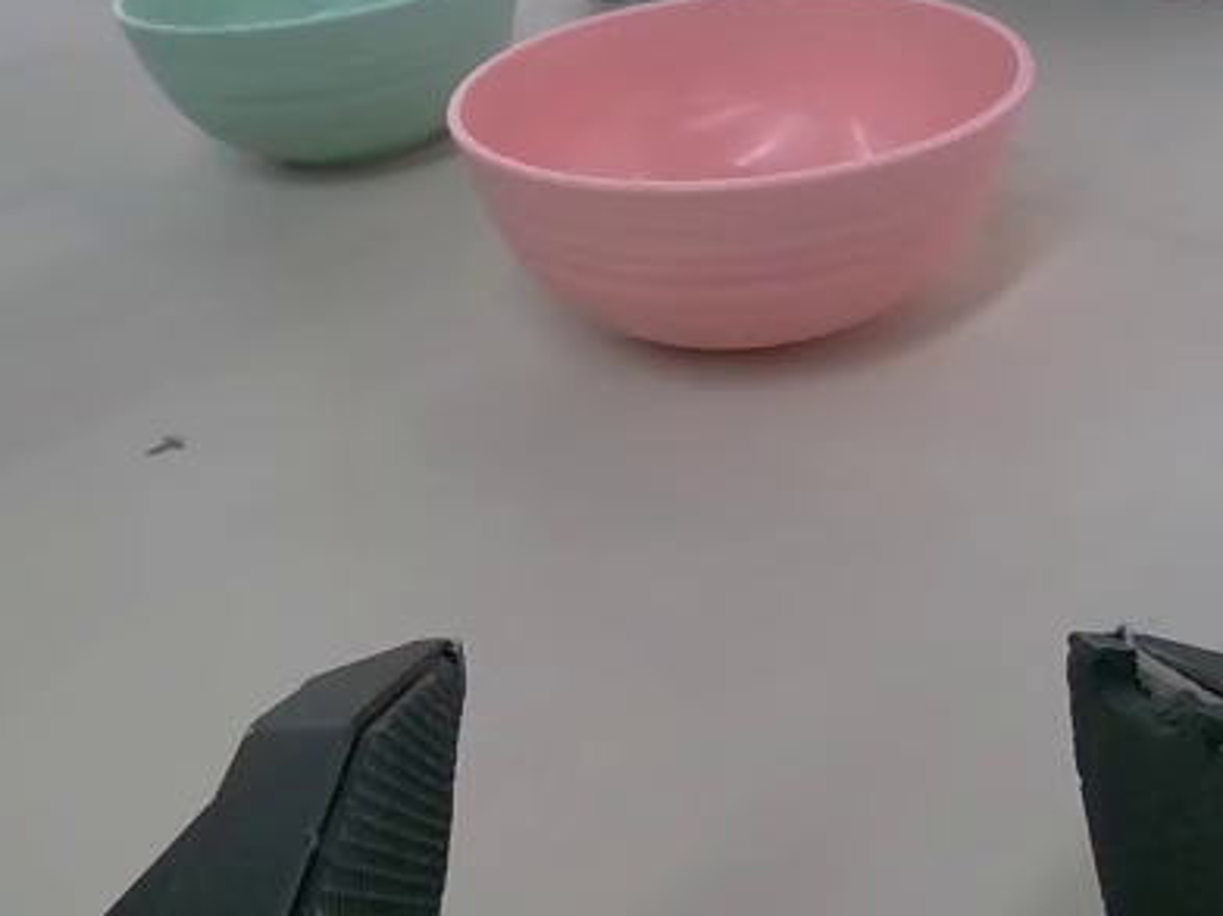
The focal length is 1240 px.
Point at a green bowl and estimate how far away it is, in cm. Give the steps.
Position in the image: (317, 48)
Edge pixels: (147, 70), (510, 22)
Apparent size = sqrt((510 - 147)**2 + (70 - 22)**2) = 366 px
Real size ~ 11.2 cm
Depth = focal length * real size / apparent size = 1240 * 11.2 / 366 = 37.9 cm
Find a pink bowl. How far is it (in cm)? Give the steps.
Position in the image: (805, 226)
Edge pixels: (480, 187), (1005, 152)
Apparent size = sqrt((1005 - 480)**2 + (187 - 152)**2) = 526 px
Real size ~ 10.9 cm
Depth = focal length * real size / apparent size = 1240 * 10.9 / 526 = 25.7 cm
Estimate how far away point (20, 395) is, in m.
0.305
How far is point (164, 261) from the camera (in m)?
0.360
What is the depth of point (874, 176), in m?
0.235
